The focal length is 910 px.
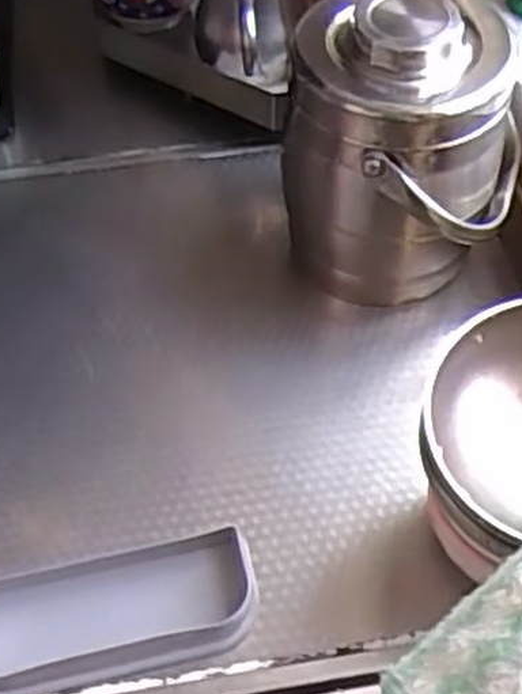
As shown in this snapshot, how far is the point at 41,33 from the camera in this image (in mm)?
964

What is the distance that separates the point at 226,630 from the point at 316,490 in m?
0.120

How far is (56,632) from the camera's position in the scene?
1.821 ft

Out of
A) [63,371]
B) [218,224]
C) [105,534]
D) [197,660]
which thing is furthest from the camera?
[218,224]

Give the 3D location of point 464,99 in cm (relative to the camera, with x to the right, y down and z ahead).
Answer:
(13.0, -15.8, 59.1)

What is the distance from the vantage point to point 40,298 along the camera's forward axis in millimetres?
752

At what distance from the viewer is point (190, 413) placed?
2.213 ft

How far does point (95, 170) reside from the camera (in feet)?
2.750

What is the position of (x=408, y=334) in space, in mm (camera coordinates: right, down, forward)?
(116, -9, 721)

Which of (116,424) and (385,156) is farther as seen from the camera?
(116,424)

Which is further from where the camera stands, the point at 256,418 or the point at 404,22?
the point at 256,418

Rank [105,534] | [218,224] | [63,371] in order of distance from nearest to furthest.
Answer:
[105,534], [63,371], [218,224]

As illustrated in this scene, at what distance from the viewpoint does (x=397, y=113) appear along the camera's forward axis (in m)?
0.590

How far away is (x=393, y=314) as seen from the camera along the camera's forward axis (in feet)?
2.412

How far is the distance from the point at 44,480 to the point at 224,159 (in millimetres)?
352

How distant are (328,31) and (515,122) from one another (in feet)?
0.549

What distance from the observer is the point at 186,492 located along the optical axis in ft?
2.075

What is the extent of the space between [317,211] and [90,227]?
10.00 inches

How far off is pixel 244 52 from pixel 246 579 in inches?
17.87

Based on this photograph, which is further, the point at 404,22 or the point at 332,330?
the point at 332,330

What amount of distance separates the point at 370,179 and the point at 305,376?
162 mm

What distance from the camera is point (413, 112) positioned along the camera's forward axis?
595 mm

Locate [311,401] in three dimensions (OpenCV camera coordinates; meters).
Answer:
(0.038, 0.041, 0.681)
